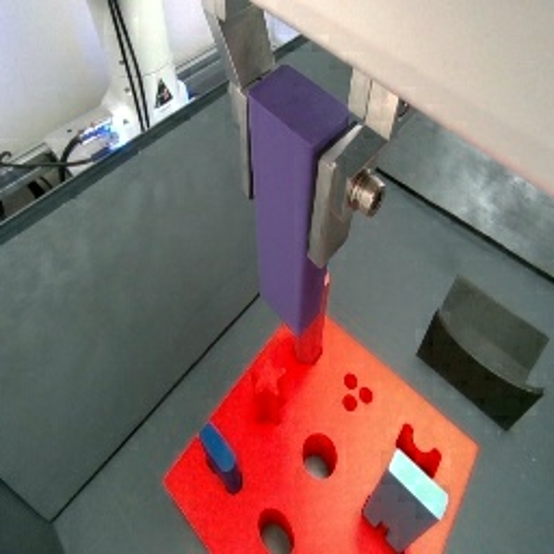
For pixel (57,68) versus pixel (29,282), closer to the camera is pixel (29,282).
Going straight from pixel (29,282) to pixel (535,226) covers 27 inches.
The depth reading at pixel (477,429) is 16 inches.
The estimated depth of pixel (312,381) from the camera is 15 inches.
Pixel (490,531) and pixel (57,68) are 38 inches apart.
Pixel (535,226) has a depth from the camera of 20 inches.
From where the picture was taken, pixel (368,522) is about 12 inches away.
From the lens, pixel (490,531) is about 14 inches away.
